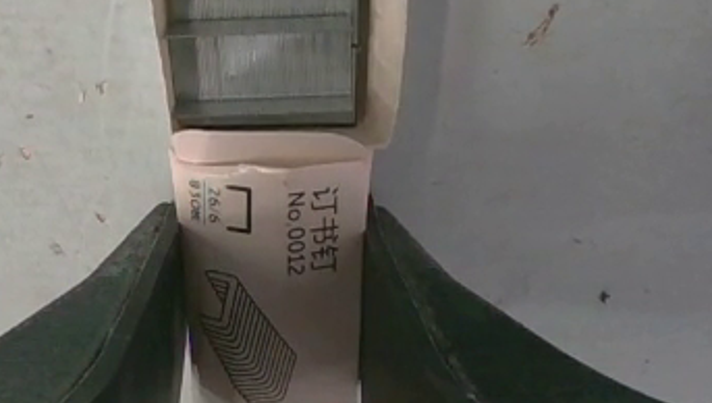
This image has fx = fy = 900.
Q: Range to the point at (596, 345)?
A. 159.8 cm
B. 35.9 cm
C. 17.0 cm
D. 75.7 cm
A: C.
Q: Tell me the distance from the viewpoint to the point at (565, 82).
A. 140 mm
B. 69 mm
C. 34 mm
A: A.
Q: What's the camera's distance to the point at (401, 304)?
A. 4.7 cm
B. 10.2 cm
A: B.
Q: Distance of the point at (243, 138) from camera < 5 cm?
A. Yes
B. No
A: B.
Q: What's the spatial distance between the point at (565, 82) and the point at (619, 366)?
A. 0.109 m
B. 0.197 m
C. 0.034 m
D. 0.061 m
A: D.
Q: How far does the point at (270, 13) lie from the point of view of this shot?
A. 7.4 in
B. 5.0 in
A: B.
